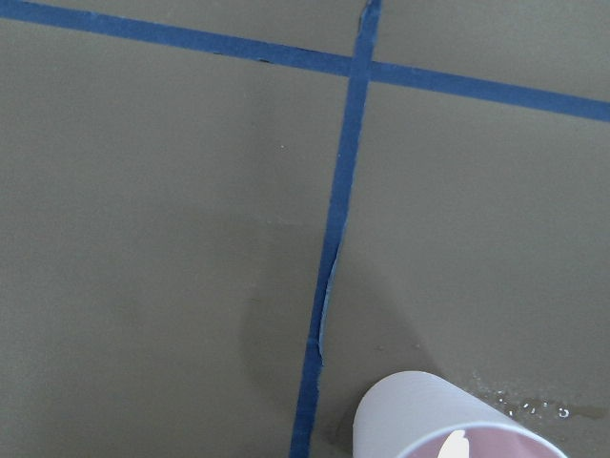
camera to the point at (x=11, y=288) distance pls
21.5 centimeters

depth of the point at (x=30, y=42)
21.4 centimeters

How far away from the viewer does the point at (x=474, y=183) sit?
22.0 centimeters

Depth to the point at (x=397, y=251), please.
21.9 centimeters

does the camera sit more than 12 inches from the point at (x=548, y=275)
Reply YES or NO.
NO

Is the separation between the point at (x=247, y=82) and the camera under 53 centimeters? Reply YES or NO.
YES

